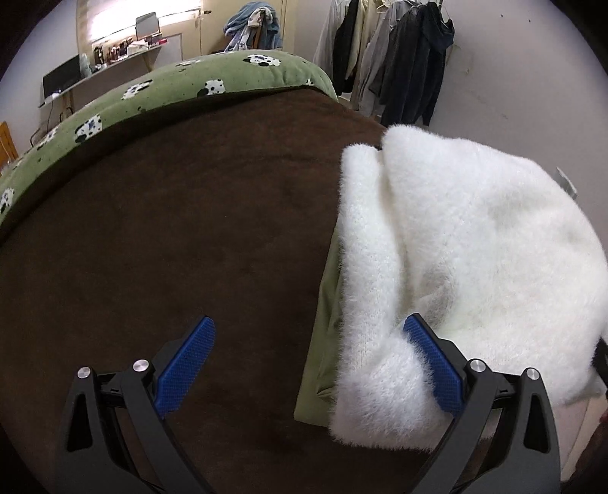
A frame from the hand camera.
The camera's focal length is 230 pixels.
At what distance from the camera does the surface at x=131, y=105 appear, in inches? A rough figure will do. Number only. 14
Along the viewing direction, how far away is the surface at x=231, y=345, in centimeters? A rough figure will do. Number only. 23
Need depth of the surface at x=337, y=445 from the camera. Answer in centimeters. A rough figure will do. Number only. 18
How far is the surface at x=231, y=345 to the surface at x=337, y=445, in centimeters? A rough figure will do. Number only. 16
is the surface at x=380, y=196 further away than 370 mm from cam no
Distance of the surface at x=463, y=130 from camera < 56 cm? no
